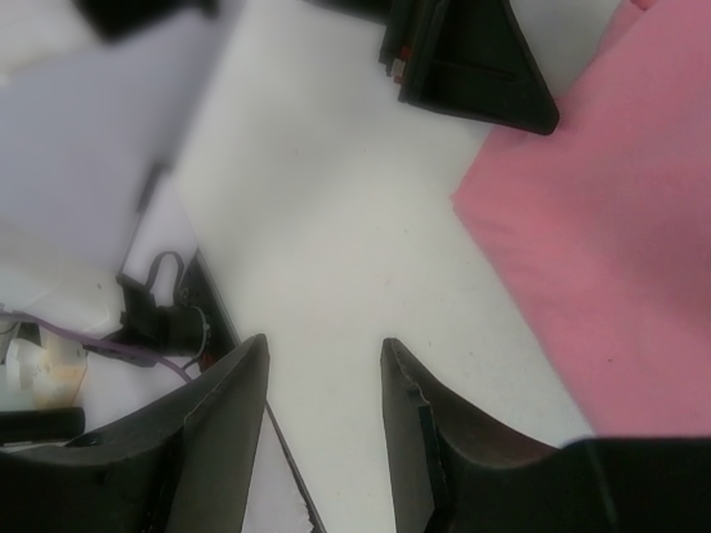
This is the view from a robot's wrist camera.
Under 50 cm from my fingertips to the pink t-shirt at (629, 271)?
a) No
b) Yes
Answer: b
